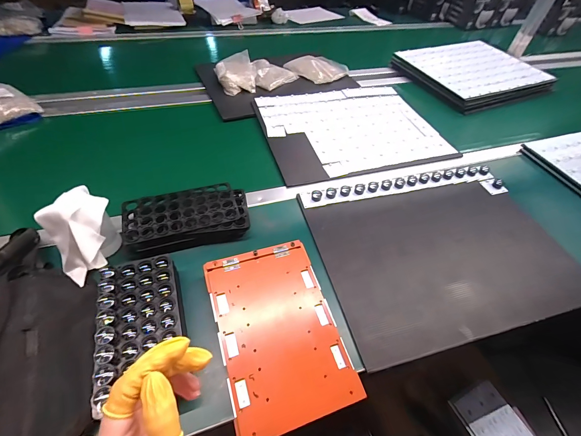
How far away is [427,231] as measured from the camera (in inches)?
24.07

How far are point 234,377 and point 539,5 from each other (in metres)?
1.487

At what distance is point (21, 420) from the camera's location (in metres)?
0.346

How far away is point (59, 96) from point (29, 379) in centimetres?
76.7

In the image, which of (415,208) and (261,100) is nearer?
(415,208)

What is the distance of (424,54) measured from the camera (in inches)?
42.45

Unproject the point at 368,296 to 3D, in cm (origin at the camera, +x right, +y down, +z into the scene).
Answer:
(13.8, 13.8, 51.4)

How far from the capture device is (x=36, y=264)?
45.4 centimetres

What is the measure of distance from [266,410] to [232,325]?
0.372 ft

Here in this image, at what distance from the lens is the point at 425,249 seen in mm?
588

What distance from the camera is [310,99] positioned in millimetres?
870

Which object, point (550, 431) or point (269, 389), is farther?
point (550, 431)

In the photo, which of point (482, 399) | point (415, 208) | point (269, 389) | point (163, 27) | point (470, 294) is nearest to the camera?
point (269, 389)

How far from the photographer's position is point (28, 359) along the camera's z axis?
15.02 inches

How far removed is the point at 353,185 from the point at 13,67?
1239 mm

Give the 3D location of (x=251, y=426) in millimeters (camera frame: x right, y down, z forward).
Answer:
(-46, 249, 348)

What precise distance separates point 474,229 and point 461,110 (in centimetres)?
50.3

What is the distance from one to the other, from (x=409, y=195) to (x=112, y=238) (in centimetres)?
59.4

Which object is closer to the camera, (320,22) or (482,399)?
(482,399)

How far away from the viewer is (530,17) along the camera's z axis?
104.6 centimetres

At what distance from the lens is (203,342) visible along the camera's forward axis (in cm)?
42.6

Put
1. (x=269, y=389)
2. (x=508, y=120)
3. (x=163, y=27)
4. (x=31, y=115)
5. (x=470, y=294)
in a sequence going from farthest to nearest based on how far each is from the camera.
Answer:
(x=163, y=27) → (x=508, y=120) → (x=31, y=115) → (x=470, y=294) → (x=269, y=389)

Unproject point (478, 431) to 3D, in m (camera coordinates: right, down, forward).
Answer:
(0.512, 0.583, 0.794)
